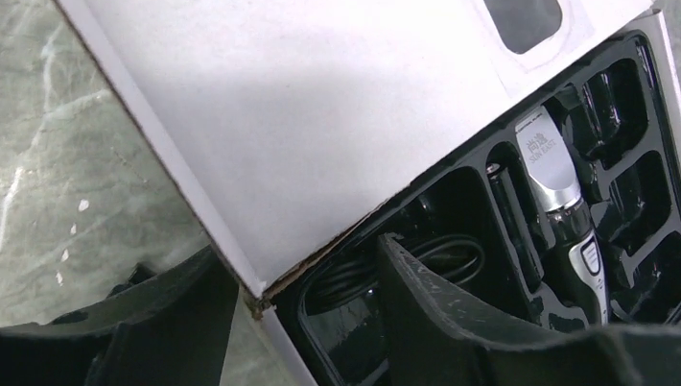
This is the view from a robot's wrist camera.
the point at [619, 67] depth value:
9.3 in
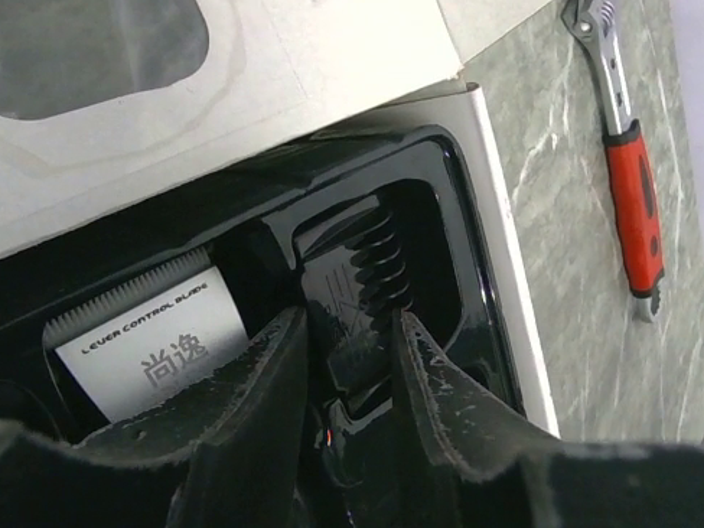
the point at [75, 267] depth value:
4.3 in
